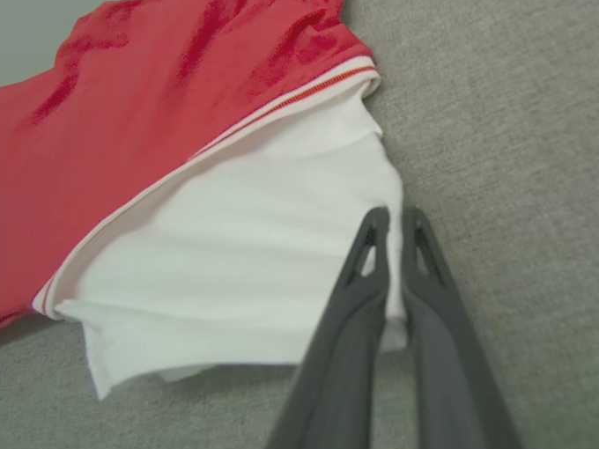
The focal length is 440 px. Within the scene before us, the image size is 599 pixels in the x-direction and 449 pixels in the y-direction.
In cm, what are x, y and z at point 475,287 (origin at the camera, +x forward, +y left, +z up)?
(11.0, -4.7, -1.7)

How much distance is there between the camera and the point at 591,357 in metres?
0.09

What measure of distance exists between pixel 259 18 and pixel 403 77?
106 mm

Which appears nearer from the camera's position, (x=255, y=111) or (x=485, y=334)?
(x=485, y=334)

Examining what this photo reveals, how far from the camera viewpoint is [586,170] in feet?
0.34

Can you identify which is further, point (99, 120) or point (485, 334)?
point (99, 120)

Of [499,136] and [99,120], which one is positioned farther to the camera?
[99,120]

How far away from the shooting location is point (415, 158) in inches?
5.39

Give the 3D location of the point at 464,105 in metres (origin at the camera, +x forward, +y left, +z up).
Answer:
(0.135, -0.055, 0.040)

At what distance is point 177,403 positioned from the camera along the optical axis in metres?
0.16

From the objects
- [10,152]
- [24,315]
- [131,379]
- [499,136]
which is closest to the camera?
[499,136]

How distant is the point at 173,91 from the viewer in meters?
0.23

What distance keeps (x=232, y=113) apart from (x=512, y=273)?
0.14 m

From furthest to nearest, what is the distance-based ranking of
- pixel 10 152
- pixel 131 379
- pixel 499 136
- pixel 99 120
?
pixel 10 152
pixel 99 120
pixel 131 379
pixel 499 136

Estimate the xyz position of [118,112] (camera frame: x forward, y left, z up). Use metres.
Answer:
(0.261, 0.098, 0.063)

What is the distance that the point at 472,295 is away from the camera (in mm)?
109

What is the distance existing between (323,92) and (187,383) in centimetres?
11.3

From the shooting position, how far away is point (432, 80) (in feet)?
0.48

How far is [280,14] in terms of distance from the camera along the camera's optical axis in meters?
0.21

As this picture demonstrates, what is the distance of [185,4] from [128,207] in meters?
0.16

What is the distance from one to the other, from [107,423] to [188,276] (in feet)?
0.20

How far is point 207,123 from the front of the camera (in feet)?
0.66

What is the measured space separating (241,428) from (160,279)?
0.06 metres
